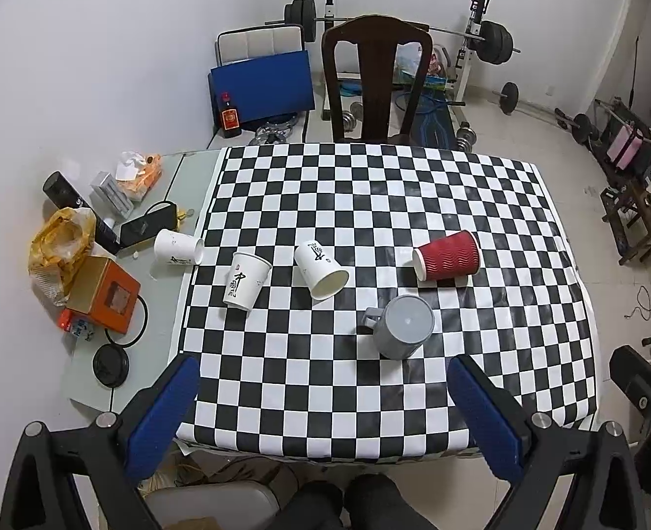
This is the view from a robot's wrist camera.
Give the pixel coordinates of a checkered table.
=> (368,209)
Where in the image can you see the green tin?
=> Not found
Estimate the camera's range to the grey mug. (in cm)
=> 40.9 centimeters
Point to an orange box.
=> (105,295)
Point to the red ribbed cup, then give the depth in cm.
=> (448,257), 49.3 centimeters
